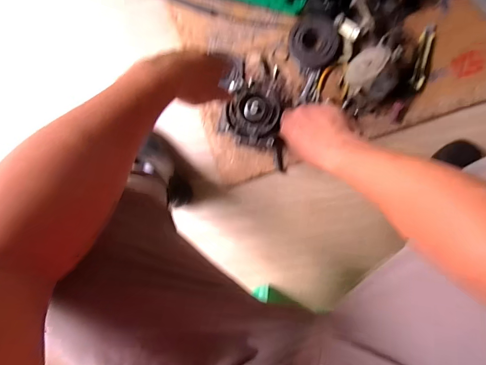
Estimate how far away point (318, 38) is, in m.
0.720
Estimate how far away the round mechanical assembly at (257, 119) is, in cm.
59.9
